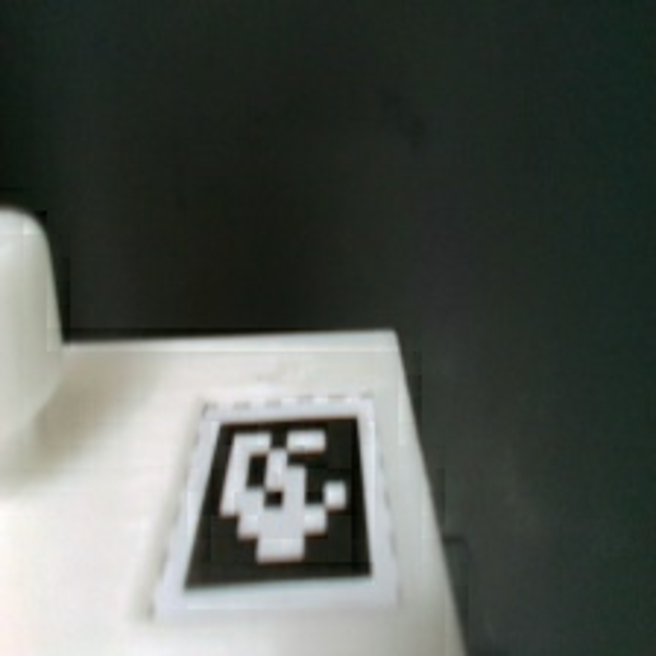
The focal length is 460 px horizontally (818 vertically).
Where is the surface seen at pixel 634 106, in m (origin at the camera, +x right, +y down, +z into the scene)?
(0.085, -0.034, 0.131)

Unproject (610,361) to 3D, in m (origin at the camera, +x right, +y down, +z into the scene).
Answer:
(0.087, 0.007, 0.146)

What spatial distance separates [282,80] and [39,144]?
69 millimetres

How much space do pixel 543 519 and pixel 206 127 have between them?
0.129 metres

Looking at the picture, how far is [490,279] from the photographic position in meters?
0.140

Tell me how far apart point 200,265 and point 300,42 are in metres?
0.046

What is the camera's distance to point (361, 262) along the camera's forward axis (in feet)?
0.452

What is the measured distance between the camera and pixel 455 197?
5.31 inches

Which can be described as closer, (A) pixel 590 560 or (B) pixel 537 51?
(B) pixel 537 51

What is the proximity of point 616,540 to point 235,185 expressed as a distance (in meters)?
0.143

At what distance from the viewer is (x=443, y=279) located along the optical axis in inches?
5.50

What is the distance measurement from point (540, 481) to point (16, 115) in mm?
170

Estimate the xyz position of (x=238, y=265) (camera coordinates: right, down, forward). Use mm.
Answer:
(-28, -10, 138)

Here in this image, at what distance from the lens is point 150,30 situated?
0.409 feet

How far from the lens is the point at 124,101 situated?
128 mm

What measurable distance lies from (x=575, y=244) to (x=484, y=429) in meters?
0.041

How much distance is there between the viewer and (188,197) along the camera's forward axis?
13.3 centimetres

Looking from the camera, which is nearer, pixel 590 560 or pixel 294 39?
pixel 294 39

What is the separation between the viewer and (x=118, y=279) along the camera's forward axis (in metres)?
0.138

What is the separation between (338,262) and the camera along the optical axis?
0.452 ft
